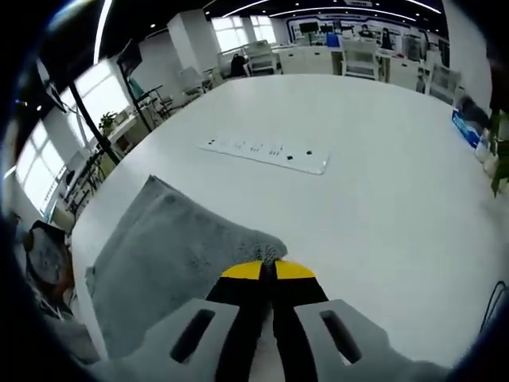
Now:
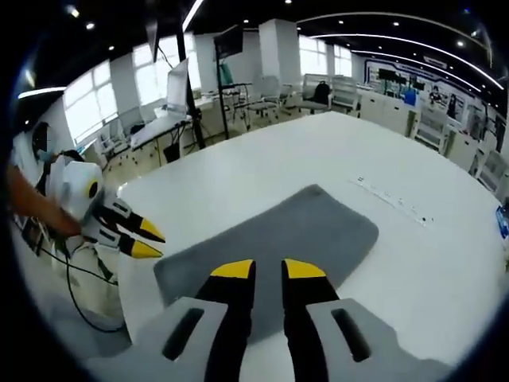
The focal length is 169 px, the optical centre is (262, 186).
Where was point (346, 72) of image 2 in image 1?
[269, 38]
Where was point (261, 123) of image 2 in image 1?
hidden
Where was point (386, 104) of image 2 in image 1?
[306, 53]
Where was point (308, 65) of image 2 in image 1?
[228, 43]
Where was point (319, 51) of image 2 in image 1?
[235, 26]
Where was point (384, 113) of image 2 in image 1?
[306, 62]
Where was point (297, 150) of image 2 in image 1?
[169, 139]
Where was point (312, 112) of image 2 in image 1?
hidden
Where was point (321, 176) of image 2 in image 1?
[176, 156]
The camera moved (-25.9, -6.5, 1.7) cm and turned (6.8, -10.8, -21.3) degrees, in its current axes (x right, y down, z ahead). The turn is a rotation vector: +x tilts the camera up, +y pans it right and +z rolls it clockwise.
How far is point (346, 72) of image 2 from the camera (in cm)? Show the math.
Same point in image 1: (269, 38)
Lens distortion: too large to triangulate
Depth by eye ~ 462.8 cm
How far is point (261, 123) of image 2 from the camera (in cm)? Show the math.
Same point in image 1: hidden, so can't triangulate
Depth by eye ~ 324.0 cm
